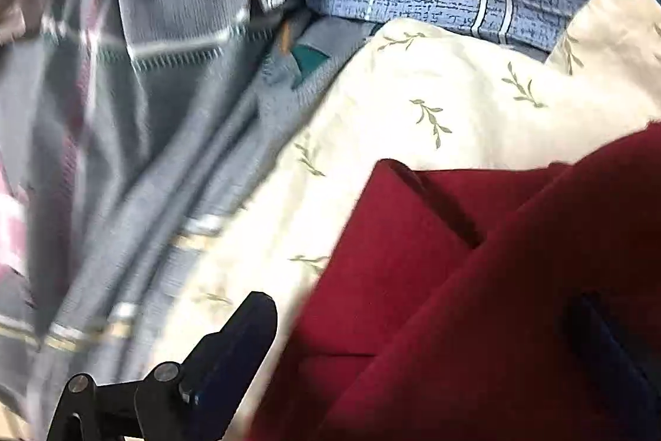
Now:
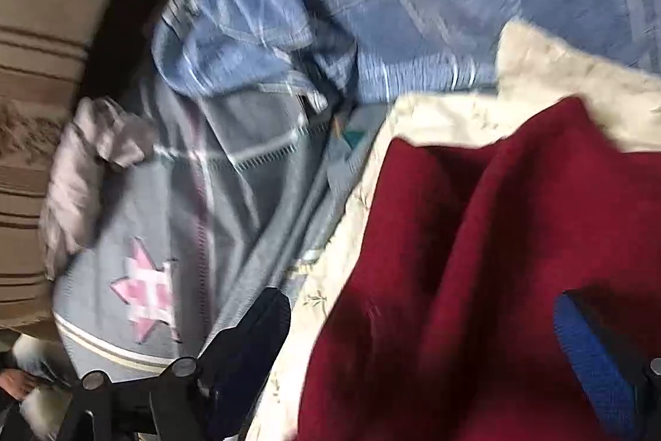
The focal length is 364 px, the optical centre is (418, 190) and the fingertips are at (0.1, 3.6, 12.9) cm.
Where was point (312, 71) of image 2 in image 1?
out of view
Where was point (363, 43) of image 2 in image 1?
out of view
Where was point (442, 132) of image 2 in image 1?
[457, 86]
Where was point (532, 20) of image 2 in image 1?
out of view
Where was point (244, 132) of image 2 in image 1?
[159, 17]
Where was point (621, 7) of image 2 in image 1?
out of view
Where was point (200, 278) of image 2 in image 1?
[60, 218]
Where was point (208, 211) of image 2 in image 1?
[85, 123]
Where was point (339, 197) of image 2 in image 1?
[272, 141]
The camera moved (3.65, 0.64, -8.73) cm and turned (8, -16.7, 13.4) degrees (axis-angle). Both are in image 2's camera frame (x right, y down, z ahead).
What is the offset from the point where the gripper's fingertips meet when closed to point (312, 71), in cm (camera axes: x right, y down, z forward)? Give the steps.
Same point in image 1: out of view, so can't triangulate
Depth ≈ 30.3 cm
Right of the camera ≈ -9.5 cm
Down from the camera ≈ -10.7 cm
Offset = (right, down, depth) - fingertips = (-9.5, -10.7, 30.3) - (0.1, 3.6, 12.9) = (-9.6, -14.3, 17.4) cm
Is that point where the fingertips would close? no
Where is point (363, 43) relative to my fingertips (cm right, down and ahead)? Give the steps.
Same point in image 1: out of view, so can't triangulate
Depth ≈ 28.6 cm
Right of the camera ≈ -4.6 cm
Down from the camera ≈ -12.4 cm
Offset = (right, down, depth) - fingertips = (-4.6, -12.4, 28.6) - (0.1, 3.6, 12.9) = (-4.7, -16.0, 15.7) cm
Is that point where the fingertips would close? no
